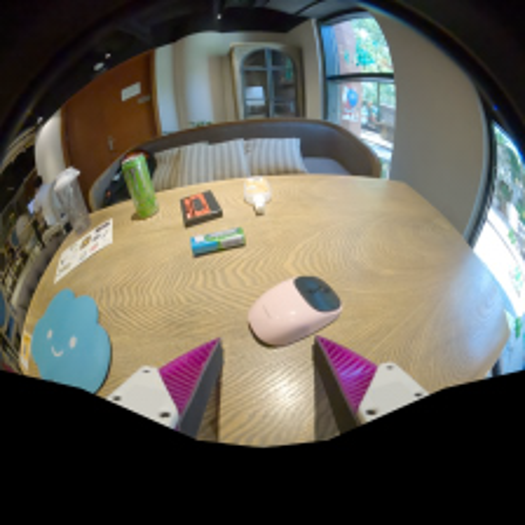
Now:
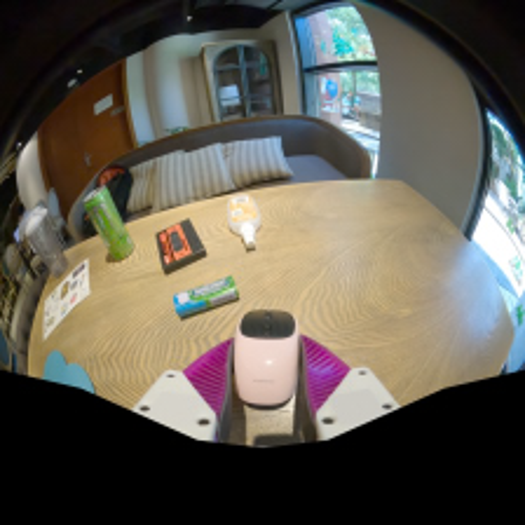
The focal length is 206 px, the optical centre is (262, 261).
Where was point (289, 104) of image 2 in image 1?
[311, 109]
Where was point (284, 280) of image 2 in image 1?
[284, 236]
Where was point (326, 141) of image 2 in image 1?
[342, 146]
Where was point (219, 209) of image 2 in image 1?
[236, 186]
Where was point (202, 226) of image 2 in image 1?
[221, 197]
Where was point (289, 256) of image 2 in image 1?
[291, 221]
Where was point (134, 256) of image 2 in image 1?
[158, 216]
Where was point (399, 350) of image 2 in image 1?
[380, 299]
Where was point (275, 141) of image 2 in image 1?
[294, 142]
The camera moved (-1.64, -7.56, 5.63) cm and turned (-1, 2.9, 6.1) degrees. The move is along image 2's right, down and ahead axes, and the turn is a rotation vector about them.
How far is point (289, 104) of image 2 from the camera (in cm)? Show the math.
Same point in image 1: (311, 109)
Lens distortion: too large to triangulate
Estimated depth ≈ 178.7 cm
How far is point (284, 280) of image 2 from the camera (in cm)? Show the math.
Same point in image 1: (284, 236)
Lens distortion: small
With the camera's turn undone = (284, 236) rotated by (1, -2.9, -6.1) degrees = (271, 231)
Parallax in y = 231 − 280 = -49 px
Pixels from centre = 231 − 261 = -30 px
Depth = (focal length × move down − pixels from centre × move ahead) / parallax = (206 × (-7.56) − (-30) × 5.63) / (-49) = (-1557.36 − (-168.9)) / (-49) = -1388.46 / (-49) = 28.3 cm
